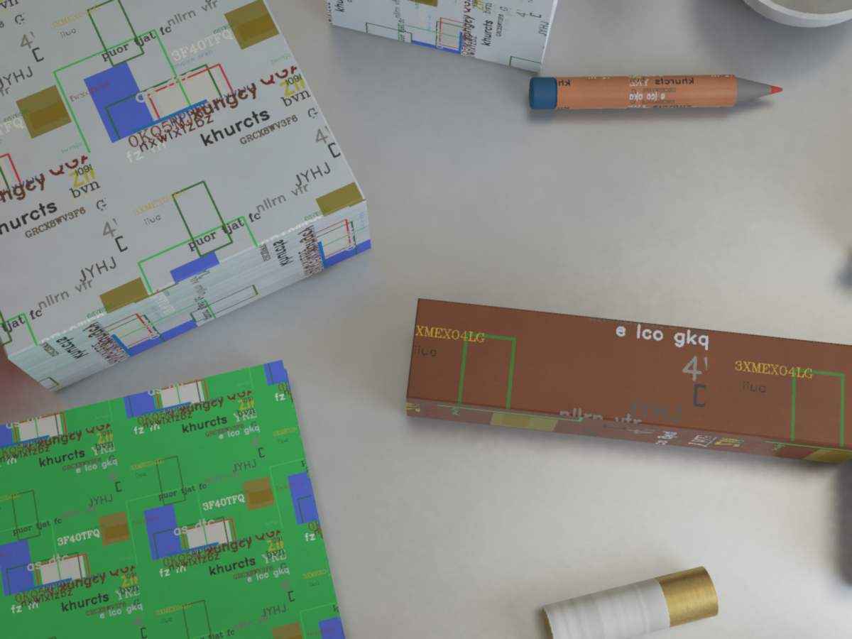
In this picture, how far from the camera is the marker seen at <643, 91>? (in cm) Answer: 56.3 cm
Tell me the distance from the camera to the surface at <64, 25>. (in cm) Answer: 51.7 cm
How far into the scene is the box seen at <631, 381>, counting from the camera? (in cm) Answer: 49.9 cm
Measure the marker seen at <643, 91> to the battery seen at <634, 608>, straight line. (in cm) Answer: 23.7 cm
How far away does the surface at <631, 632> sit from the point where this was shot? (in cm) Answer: 49.1 cm
